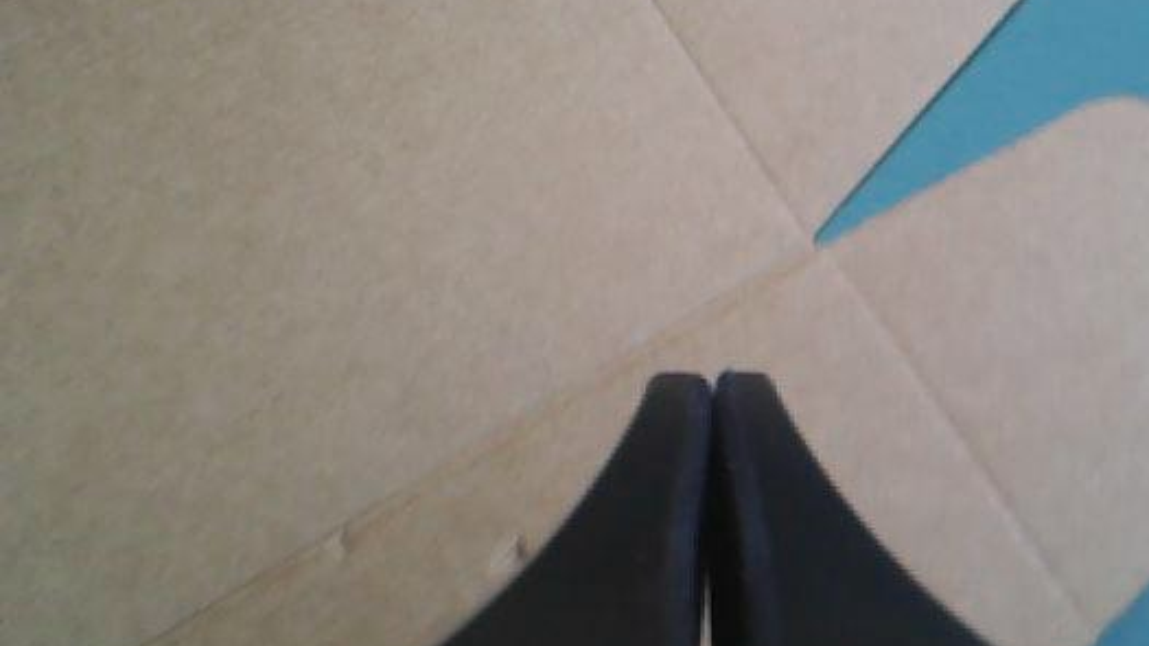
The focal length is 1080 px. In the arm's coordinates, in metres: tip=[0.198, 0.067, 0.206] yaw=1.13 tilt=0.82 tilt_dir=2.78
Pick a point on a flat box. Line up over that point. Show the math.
Flat box: at (331, 86)
Where the gripper would land: (747, 565)
Offset right in the picture ≈ -0.108 m
Offset up in the picture ≈ 0.117 m
Picture right, in the arm's axes = (cos(yaw), sin(yaw)) = (cos(1.13), sin(1.13)) = (0.427, 0.904)
Picture up, in the arm's axes = (-sin(yaw), cos(yaw)) = (-0.904, 0.427)
Move = offset right · picture right + offset up · picture up = -0.108 · (0.427, 0.904) + 0.117 · (-0.904, 0.427) = (-0.152, -0.048) m
New position = tip + move = (0.198, 0.067) + (-0.152, -0.048) = (0.046, 0.019) m
Length of the move = √((-0.152)² + (-0.048)²) = 0.159 m
Lined up to begin with (within 0.02 m)? 0.159 ≥ 0.02, so no
